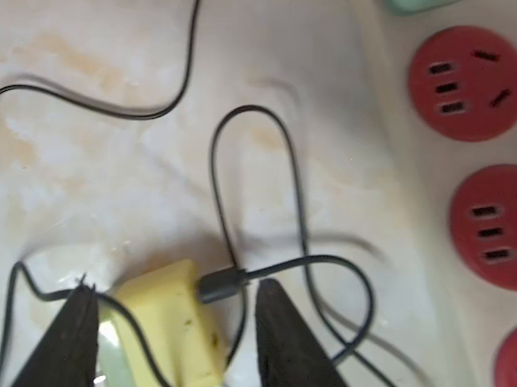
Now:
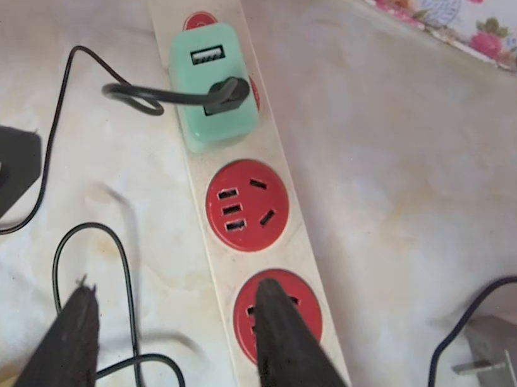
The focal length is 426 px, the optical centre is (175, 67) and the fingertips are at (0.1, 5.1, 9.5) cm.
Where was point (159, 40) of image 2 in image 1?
out of view
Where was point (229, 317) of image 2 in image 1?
[439, 218]
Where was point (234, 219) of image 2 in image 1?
[450, 100]
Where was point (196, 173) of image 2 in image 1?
[396, 43]
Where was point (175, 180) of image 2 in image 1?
[348, 63]
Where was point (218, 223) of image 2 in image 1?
[427, 105]
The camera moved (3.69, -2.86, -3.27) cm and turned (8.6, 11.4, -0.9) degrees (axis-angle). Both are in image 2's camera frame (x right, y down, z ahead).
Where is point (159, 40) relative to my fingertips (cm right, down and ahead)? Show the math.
In image 1: out of view, so can't triangulate
Depth ≈ 21.5 cm
Right of the camera = (x - centre x) * depth / focal length = (159 - 175) * 21.5 / 426 = -0.8 cm
Down from the camera = (y - centre y) * depth / focal length = (40 - 67) * 21.5 / 426 = -1.4 cm
From the fingertips = (right, down, depth) - fingertips = (-0.8, -1.4, 21.5) - (0.1, 5.1, 9.5) = (-0.9, -6.5, 12.0) cm
Between the fingers? no
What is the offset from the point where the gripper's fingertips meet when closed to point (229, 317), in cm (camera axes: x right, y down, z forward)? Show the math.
In image 1: (439, 218)
Lens distortion: small
Corrected for the turn = (439, 218) rotated by (-8.6, -11.4, 0.9) degrees = (343, 279)
Shift in x = 343 - 229 = 114 px
Pixels from centre = 343 - 175 = 168 px
Depth = (focal length * move right - pixels from centre * move ahead) / shift = (426 * 3.69 - 168 * (-3.27)) / 114 = (1571.94 - (-549.36)) / 114 = 2121.3 / 114 = 18.6 cm
Right of the camera ≈ 2.4 cm
Down from the camera ≈ 10.2 cm
From the fingertips = (right, down, depth) - fingertips = (2.4, 10.2, 18.6) - (0.1, 5.1, 9.5) = (2.3, 5.1, 9.1) cm
Between the fingers? no
